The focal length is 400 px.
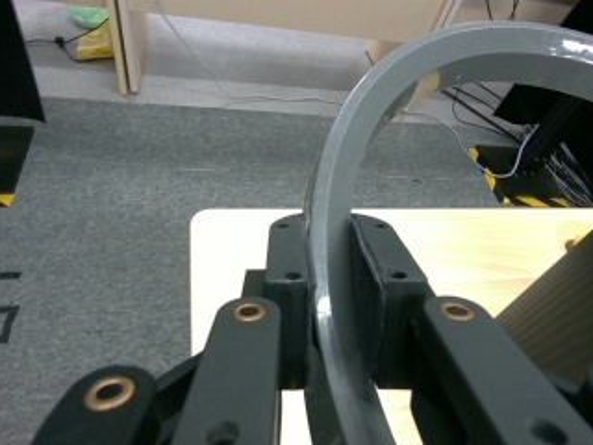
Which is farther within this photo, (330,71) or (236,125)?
(330,71)

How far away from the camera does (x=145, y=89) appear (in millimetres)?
1621

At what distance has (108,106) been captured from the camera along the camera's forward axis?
59.80 inches

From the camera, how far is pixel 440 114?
6.398ft

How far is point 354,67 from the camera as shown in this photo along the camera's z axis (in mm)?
2082

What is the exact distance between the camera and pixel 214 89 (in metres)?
1.715

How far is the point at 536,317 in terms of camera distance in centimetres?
35.5

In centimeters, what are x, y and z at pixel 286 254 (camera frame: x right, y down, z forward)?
(-0.2, 0.7, 8.6)

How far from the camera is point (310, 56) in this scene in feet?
6.774

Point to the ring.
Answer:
(460,56)

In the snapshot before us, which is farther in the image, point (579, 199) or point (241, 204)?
point (579, 199)

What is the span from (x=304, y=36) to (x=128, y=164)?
52.08 inches

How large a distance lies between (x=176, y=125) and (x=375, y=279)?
1.570 meters

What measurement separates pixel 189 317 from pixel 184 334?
48mm

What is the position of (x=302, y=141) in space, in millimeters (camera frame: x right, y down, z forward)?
(26, -323, 1615)

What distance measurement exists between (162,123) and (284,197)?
561 millimetres

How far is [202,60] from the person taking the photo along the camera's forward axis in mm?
1847
